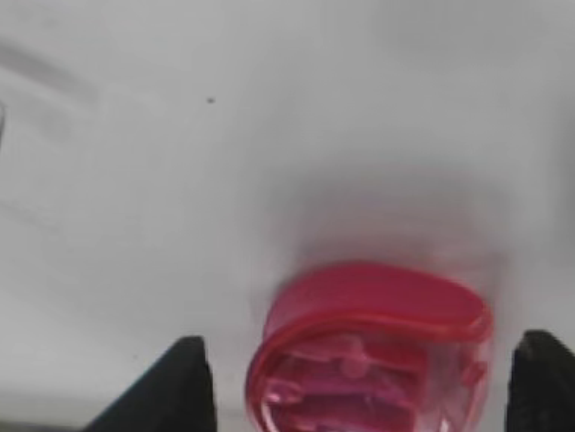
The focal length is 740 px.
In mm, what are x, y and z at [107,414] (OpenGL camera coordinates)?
(-22, -24, -95)

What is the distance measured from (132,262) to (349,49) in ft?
0.186

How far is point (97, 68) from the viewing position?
0.126 metres

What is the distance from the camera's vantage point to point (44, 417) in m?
0.159

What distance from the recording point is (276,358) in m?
0.123

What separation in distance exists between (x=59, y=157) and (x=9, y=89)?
0.045 ft

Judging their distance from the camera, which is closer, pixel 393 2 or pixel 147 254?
pixel 393 2

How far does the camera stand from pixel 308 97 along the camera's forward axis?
0.122 meters

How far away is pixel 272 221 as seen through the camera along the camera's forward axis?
13.2cm

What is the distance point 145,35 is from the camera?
0.122 metres

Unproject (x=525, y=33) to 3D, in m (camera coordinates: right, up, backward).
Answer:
(0.037, 0.028, -0.111)

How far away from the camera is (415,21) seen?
114 millimetres

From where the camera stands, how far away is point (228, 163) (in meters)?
0.129

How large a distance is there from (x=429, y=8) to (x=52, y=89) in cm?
6.4

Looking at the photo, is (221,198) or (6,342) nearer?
(221,198)

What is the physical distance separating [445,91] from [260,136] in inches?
1.26

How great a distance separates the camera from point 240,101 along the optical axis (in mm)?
124

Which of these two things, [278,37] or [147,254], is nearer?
[278,37]

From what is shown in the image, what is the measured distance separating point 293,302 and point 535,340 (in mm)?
40

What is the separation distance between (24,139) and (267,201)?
0.043 meters

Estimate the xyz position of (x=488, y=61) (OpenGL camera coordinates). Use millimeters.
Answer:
(32, 24, -114)
